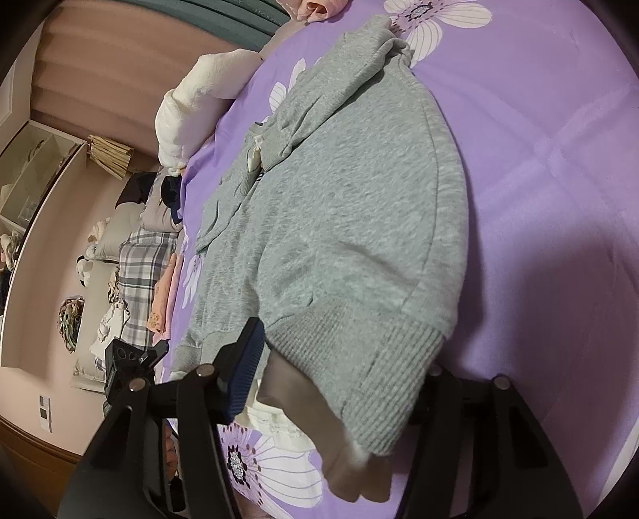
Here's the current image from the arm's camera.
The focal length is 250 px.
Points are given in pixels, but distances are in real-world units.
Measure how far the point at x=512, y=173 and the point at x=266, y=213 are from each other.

The distance separating the point at x=512, y=173 and the point at x=266, y=213 is roughly 215 mm.

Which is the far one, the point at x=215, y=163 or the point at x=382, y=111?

Given the point at x=215, y=163 and the point at x=382, y=111, the farther one from the lens is the point at x=215, y=163.

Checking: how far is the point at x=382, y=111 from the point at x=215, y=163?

The real-world distance between the point at x=382, y=111 and the point at x=215, y=163 is approximately 624 mm.

